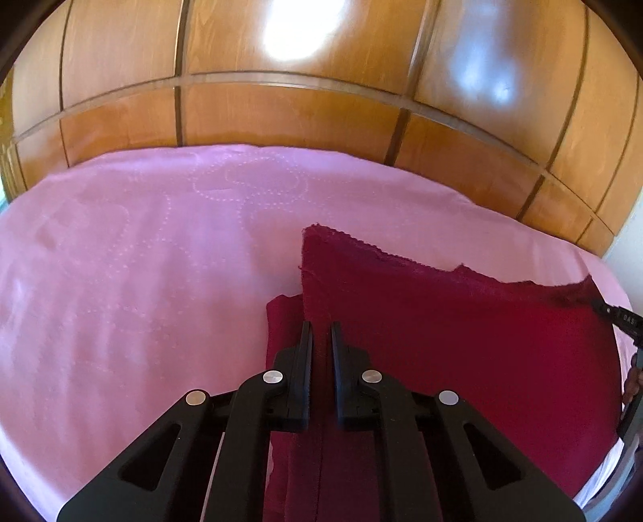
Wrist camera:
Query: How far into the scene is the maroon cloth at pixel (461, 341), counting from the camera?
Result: around 17.4cm
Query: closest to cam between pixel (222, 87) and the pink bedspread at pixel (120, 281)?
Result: the pink bedspread at pixel (120, 281)
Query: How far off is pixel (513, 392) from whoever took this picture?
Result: around 14.5cm
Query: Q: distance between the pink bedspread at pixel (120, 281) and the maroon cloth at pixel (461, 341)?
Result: around 29.4cm
